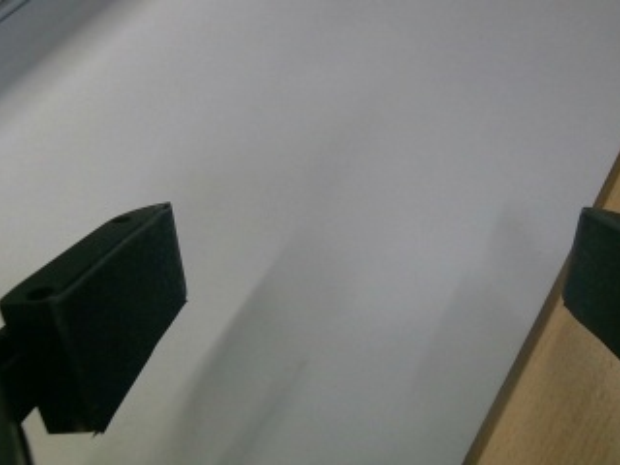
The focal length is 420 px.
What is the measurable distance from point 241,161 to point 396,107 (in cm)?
5.7

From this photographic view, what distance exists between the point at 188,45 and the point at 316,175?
0.283ft

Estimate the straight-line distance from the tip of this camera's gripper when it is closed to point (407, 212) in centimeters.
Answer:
2.2

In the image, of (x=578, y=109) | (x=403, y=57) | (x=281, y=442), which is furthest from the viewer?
(x=403, y=57)

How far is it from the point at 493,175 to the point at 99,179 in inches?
5.22

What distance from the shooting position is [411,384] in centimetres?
10.5

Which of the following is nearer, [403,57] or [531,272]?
[531,272]

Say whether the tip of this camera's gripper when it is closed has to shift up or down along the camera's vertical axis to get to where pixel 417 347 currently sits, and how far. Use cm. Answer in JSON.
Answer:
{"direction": "down", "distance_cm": 2.8}

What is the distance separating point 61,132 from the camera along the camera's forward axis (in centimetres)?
16.5

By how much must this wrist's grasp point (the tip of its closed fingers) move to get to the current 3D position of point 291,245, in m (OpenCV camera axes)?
(-0.025, 0.002, 0.018)

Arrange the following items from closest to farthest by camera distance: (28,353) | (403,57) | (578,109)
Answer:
(28,353) < (578,109) < (403,57)

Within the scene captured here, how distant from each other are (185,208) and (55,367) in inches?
3.17

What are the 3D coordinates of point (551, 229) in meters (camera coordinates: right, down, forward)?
(0.071, -0.001, 0.118)

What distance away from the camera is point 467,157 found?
13.3cm

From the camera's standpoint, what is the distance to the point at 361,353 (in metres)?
0.11

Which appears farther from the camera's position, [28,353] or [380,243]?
[380,243]

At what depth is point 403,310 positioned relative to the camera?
0.374 ft

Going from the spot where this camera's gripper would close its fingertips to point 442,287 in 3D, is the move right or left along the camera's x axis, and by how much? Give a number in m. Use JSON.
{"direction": "right", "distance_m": 0.018}

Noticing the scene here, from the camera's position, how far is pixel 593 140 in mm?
128

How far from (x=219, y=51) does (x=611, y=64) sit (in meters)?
0.15

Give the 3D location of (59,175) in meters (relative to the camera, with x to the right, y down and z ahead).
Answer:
(-0.088, -0.020, 0.156)

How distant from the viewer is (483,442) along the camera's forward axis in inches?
4.20

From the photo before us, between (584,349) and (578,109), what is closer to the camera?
(584,349)

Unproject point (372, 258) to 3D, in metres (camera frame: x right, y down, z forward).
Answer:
(0.019, 0.008, 0.122)

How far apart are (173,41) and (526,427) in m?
0.19

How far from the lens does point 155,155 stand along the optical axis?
153 millimetres

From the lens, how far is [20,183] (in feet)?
0.52
